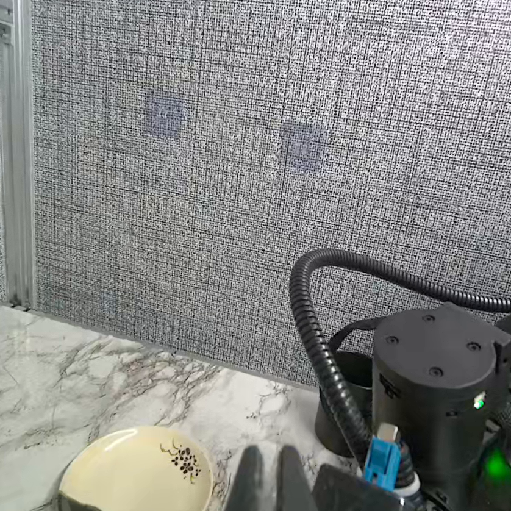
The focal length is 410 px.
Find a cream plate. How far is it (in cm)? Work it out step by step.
Position in the image: (135, 485)
Edges: (58, 507), (212, 479)
Apparent span = sqrt((212 - 58)**2 + (507 - 479)**2) = 157 px
Real span ~ 14.2 cm
Distance = focal length * real span / apparent span = 410 * 14.2 / 157 = 37.1 cm
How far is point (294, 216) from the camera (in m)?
0.64
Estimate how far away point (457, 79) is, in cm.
54.8
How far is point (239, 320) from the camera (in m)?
0.70
